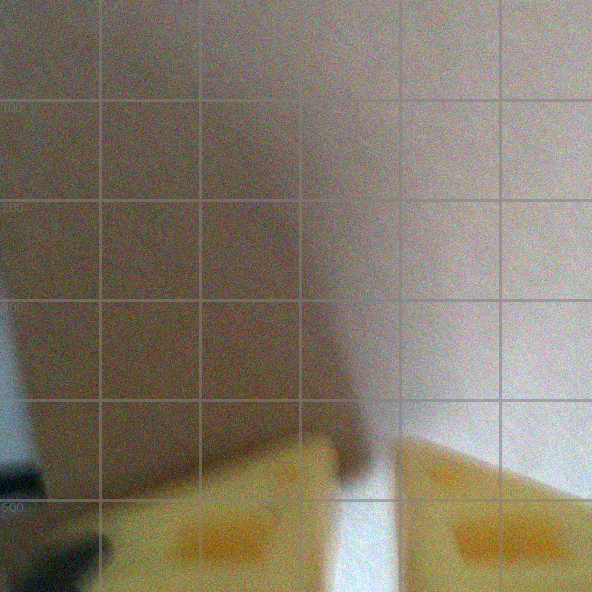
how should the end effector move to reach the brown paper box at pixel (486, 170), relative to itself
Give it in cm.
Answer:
Right 2.1 centimetres, up 3.5 centimetres, forward 3.1 centimetres.
